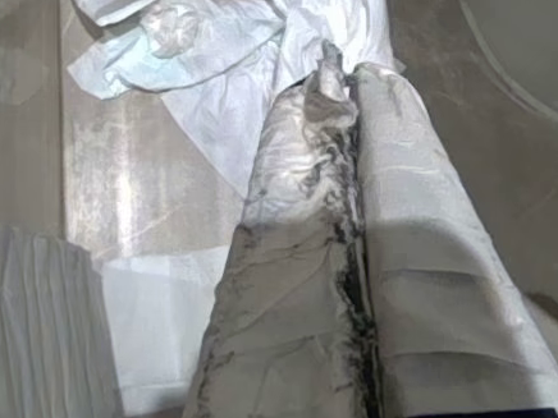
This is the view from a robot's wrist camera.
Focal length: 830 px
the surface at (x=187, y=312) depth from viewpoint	61.9 centimeters
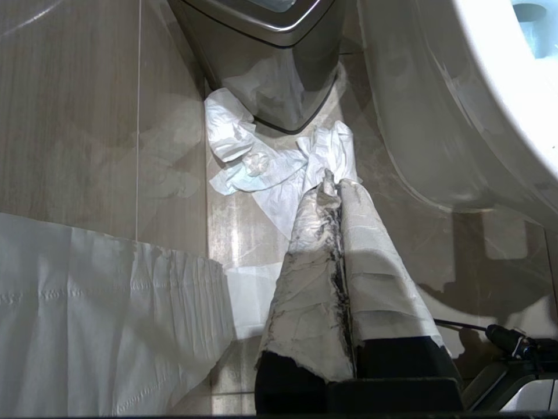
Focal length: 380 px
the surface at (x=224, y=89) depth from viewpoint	65.7 centimeters
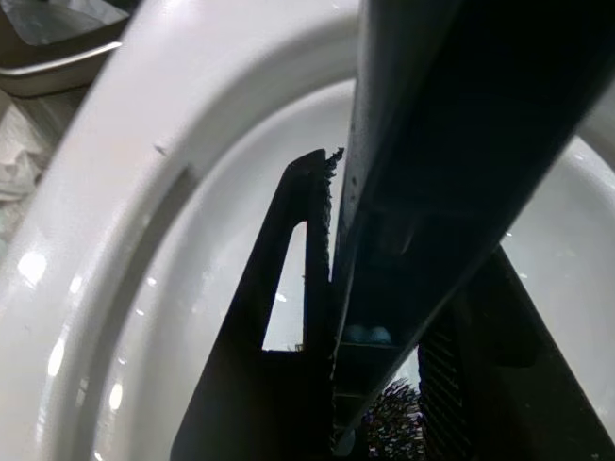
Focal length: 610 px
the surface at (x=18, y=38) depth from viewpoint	42.8 centimeters
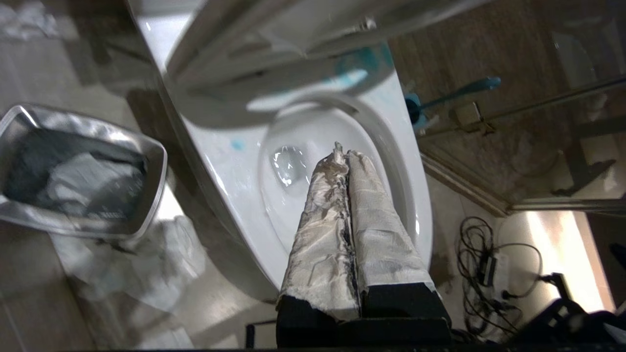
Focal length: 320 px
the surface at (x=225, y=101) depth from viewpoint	41.1 centimeters
